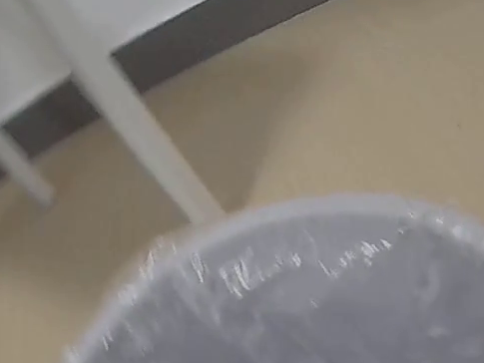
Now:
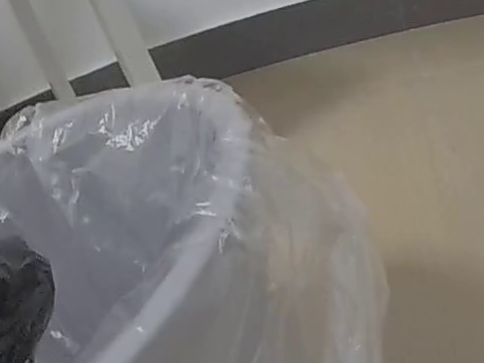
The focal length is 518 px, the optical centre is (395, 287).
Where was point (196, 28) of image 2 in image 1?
[121, 38]
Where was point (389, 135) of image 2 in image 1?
[383, 119]
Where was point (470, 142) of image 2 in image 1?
[469, 113]
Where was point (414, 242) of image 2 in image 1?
hidden
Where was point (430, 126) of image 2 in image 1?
[421, 102]
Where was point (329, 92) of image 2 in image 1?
[293, 80]
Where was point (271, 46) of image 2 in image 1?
[206, 39]
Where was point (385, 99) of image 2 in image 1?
[358, 78]
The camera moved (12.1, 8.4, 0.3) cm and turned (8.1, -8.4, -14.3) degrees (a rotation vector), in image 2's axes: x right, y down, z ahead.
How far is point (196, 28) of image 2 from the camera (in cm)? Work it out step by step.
Same point in image 1: (121, 38)
Lens distortion: too large to triangulate
Estimated depth ≈ 80.3 cm
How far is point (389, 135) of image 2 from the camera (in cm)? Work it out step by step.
Same point in image 1: (383, 119)
Lens distortion: small
Corrected for the turn = (383, 119) rotated by (-8.1, 8.4, 14.3) degrees = (490, 206)
Parallax in x = 490 - 389 = 101 px
Pixels from centre = 490 - 395 = 95 px
Depth = (focal length · move right - pixels from centre · move ahead) / parallax = (518 · 12.1 - 95 · 0.3) / 101 = (6267.8 - 28.5) / 101 = 6239.3 / 101 = 61.8 cm
